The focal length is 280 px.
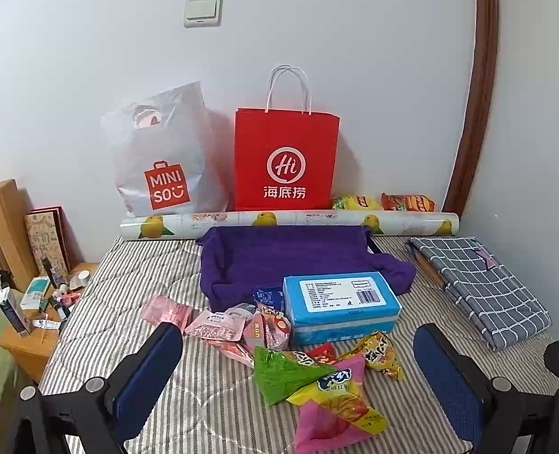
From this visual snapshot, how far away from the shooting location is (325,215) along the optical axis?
61.8 cm

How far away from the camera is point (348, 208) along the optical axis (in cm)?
69.2

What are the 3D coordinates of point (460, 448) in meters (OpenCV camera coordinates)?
(0.208, 0.258, 0.194)

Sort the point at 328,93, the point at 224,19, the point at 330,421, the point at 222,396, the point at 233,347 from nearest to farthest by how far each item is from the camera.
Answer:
the point at 330,421 → the point at 222,396 → the point at 233,347 → the point at 224,19 → the point at 328,93

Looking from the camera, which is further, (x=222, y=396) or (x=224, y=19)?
(x=224, y=19)

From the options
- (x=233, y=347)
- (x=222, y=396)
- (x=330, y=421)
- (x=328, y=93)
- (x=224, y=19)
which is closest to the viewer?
(x=330, y=421)

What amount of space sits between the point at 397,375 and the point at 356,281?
0.500ft

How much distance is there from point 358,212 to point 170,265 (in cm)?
43.3

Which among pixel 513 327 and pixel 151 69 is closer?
pixel 513 327

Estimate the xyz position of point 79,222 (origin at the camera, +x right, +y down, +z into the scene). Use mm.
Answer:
(-627, -27, 707)

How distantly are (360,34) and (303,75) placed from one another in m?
0.191

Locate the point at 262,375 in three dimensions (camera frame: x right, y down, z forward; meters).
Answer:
(-0.021, 0.160, 0.270)

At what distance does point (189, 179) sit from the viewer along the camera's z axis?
0.564m

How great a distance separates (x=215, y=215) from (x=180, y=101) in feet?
0.816

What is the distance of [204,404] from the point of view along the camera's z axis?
0.865ft

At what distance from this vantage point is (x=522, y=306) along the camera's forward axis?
386 mm

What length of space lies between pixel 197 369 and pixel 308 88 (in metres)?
0.634

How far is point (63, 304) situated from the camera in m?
0.583

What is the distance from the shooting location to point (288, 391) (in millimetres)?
257

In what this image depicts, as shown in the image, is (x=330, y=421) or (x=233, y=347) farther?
(x=233, y=347)

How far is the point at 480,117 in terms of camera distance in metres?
0.643

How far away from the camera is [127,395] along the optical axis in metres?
0.062

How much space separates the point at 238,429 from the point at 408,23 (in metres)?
0.916
